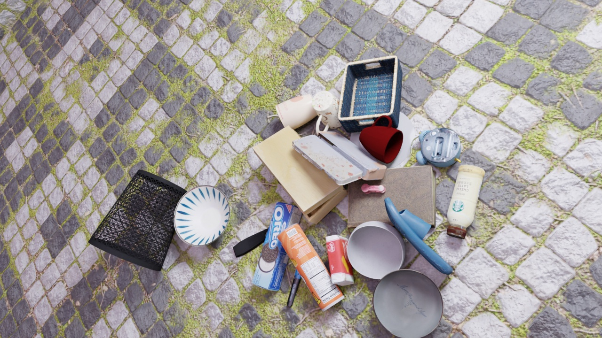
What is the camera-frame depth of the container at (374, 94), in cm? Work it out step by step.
Edge pixels: (360, 60), (360, 131)
Physical size parallel to the image plane ≈ 18.6 cm
Size in the image = 131 - 60 = 71 px
Focal length ≈ 430 px
Depth = focal length * physical size / size in the image = 430 * 18.6 / 71 = 112.6 cm
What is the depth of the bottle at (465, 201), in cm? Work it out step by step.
Edge pixels: (472, 165), (454, 237)
Physical size parallel to the image plane ≈ 16.7 cm
Size in the image = sqrt((472 - 454)^2 + (237 - 165)^2) = 74 px
Depth = focal length * physical size / size in the image = 430 * 16.7 / 74 = 97.0 cm
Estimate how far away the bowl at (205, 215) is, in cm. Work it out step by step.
Edge pixels: (201, 185), (201, 245)
Physical size parallel to the image plane ≈ 17.4 cm
Size in the image = 245 - 185 = 60 px
Depth = focal length * physical size / size in the image = 430 * 17.4 / 60 = 124.7 cm
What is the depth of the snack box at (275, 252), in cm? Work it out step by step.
Edge pixels: (289, 204), (264, 289)
Physical size parallel to the image plane ≈ 23.3 cm
Size in the image = sqrt((289 - 264)^2 + (289 - 204)^2) = 89 px
Depth = focal length * physical size / size in the image = 430 * 23.3 / 89 = 112.6 cm
